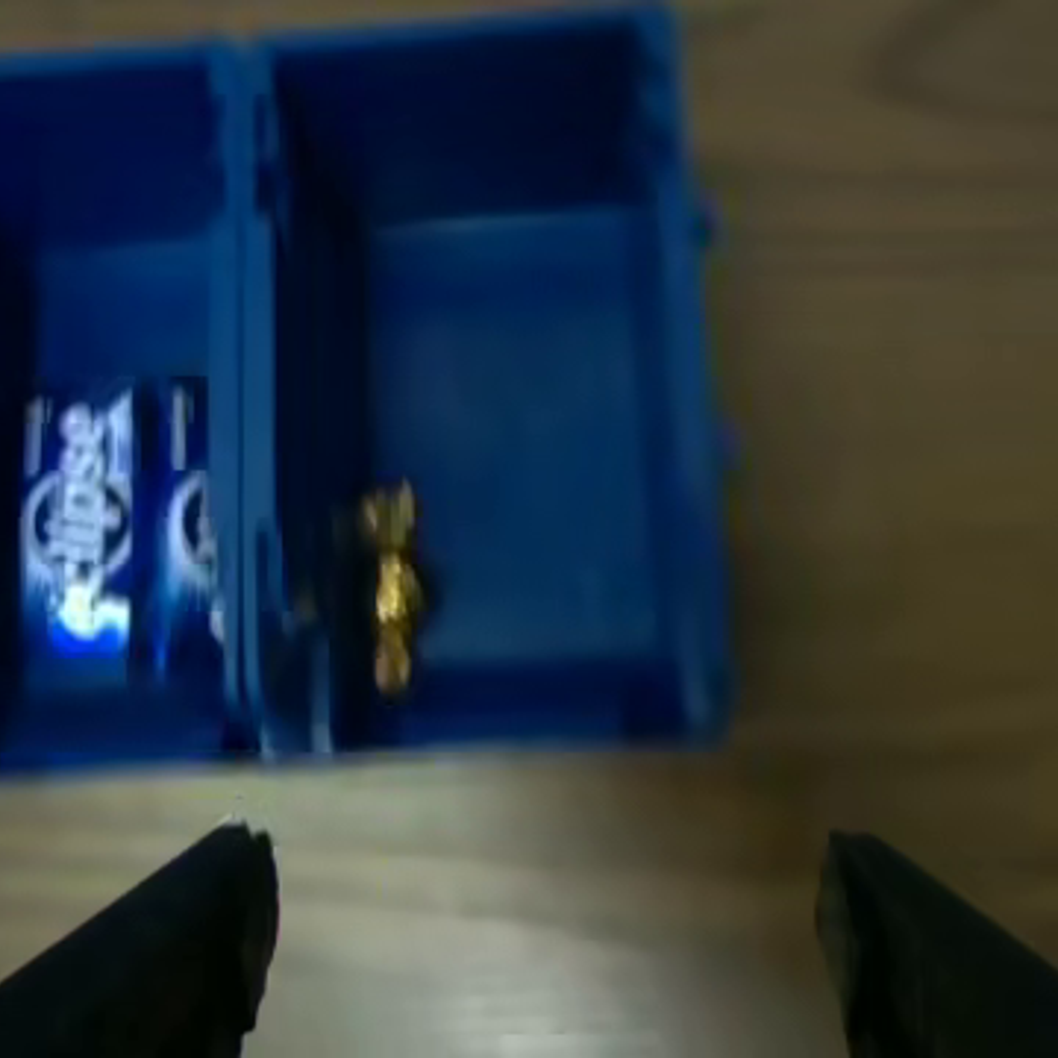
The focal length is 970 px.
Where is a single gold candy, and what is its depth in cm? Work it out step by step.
Position in the image: (392, 589)
Edge pixels: (386, 490), (404, 692)
Apparent size = sqrt((404 - 386)^2 + (692 - 490)^2) = 203 px
Actual size ≈ 5.7 cm
Depth = focal length * actual size / apparent size = 970 * 5.7 / 203 = 27.2 cm
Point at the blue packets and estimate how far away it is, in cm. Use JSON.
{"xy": [107, 530], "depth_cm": 25.3}
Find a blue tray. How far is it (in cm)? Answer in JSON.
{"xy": [689, 442], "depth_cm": 20.0}
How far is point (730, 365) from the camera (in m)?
0.289
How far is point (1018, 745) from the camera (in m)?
0.267
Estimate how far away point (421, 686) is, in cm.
27.0
